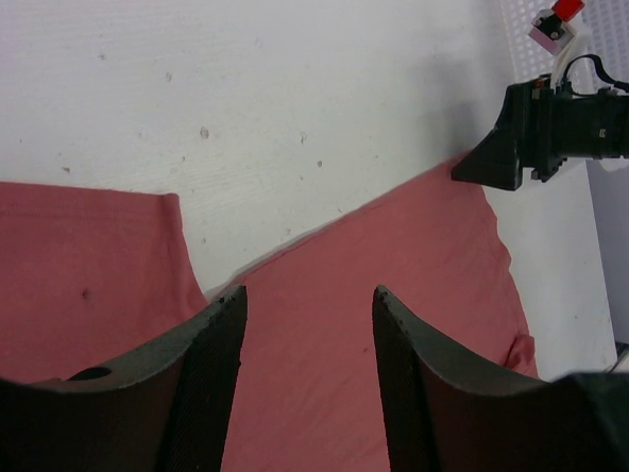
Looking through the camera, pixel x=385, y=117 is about 0.43 meters away.
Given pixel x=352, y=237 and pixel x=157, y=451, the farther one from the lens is pixel x=352, y=237.
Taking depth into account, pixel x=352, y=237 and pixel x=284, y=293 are 0.09 meters apart.
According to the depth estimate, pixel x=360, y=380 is 0.40 meters from the camera.
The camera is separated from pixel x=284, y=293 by 0.35 meters.
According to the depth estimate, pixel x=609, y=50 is 0.62 meters from the camera.
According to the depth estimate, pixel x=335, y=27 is 0.39 meters from the camera.
